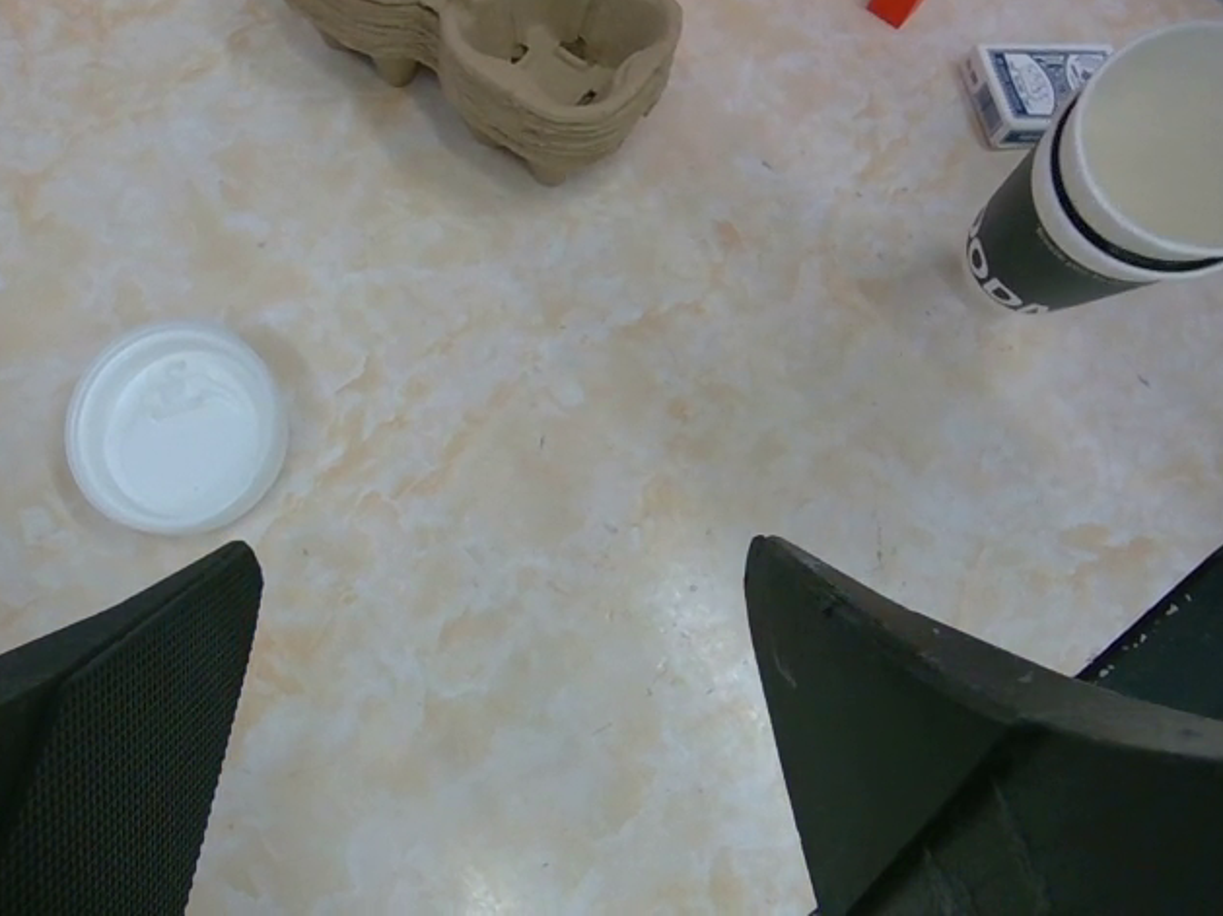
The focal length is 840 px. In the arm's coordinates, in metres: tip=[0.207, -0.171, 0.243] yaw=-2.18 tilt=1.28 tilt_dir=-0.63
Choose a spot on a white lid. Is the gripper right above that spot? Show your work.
White lid: at (175, 424)
Where the gripper would land: (457, 706)
Gap right in the picture ~ -0.129 m
Gap up in the picture ~ 0.115 m
Picture right, in the arm's axes = (cos(yaw), sin(yaw)) = (cos(-2.18), sin(-2.18)) = (-0.572, -0.820)
Picture up, in the arm's axes = (-sin(yaw), cos(yaw)) = (0.820, -0.572)
Move = gap right * picture right + gap up * picture up = -0.129 * (-0.572, -0.820) + 0.115 * (0.820, -0.572) = (0.168, 0.040) m
New position = tip + move = (0.207, -0.171) + (0.168, 0.040) = (0.375, -0.131) m
Distance to move = sqrt(0.168**2 + 0.040**2) = 0.173 m
Lined up (within 0.02 m)? 0.173 >= 0.02, so no
